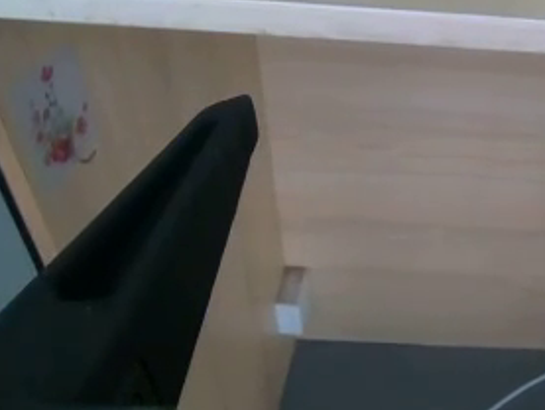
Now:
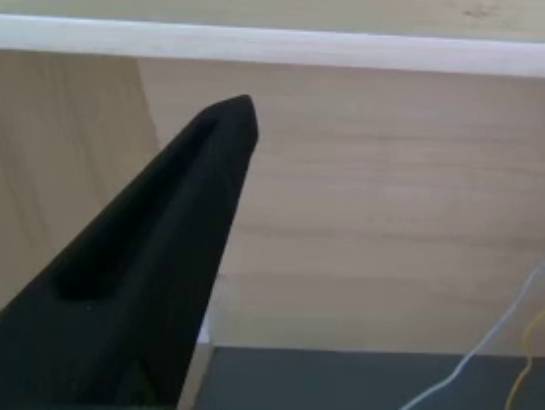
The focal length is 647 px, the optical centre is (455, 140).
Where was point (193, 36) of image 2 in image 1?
[522, 31]
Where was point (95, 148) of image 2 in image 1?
hidden
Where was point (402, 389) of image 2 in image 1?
[490, 383]
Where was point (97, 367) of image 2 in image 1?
on the gripper
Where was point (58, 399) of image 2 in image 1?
on the gripper
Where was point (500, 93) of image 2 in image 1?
out of view
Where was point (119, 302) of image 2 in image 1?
on the gripper
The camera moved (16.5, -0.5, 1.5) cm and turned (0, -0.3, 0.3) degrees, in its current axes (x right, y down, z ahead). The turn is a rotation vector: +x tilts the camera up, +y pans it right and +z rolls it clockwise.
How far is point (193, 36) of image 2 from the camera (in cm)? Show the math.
In image 1: (522, 31)
Lens distortion: small
With the camera's turn undone = (522, 31) rotated by (0, 0.3, -0.3) degrees = (525, 31)
Parallax in x = 525 - 193 = 332 px
Pixels from centre = 525 - 455 = 70 px
Depth = (focal length * move right - pixels from centre * move ahead) / parallax = (647 * 16.5 - 70 * 1.5) / 332 = (10675.5 - 105) / 332 = 10570.5 / 332 = 31.8 cm
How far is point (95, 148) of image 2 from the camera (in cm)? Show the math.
In image 1: hidden, so can't triangulate
Estimated depth ~ 74.5 cm
